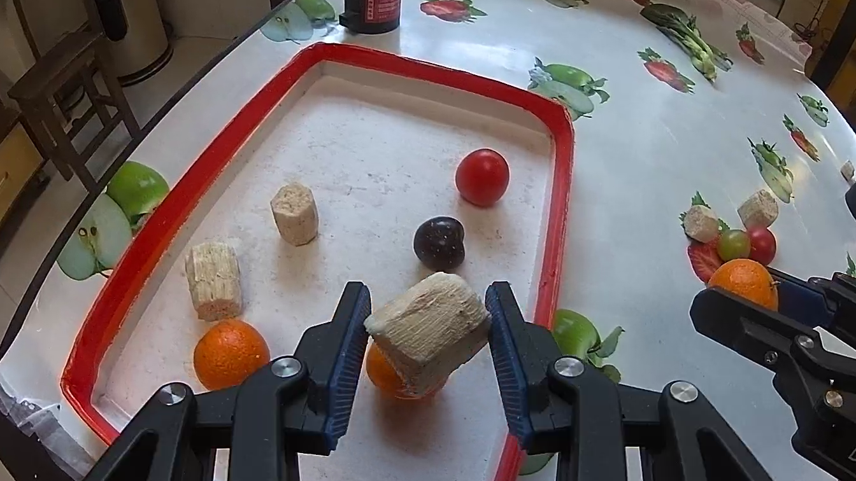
the small beige chunk located at x=295, y=212 tip-to-tip length (centimetres): 3
the red tomato located at x=483, y=174 measured width (centimetres): 3
which nearer the red-rimmed tray located at x=341, y=105 vs the dark fruit located at x=440, y=235: dark fruit
measured depth of the red tomato located at x=483, y=174 (centimetres): 22
